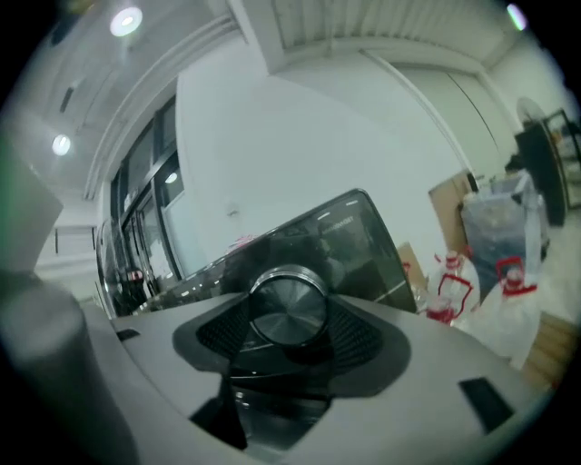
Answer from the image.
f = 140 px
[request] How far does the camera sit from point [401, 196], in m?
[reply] 0.738
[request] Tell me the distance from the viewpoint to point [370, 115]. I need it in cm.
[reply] 74.9
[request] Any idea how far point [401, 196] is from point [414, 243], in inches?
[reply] 12.6
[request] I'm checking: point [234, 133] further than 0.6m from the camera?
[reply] Yes.
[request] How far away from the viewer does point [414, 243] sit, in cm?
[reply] 71.8
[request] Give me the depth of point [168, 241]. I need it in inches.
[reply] 57.7
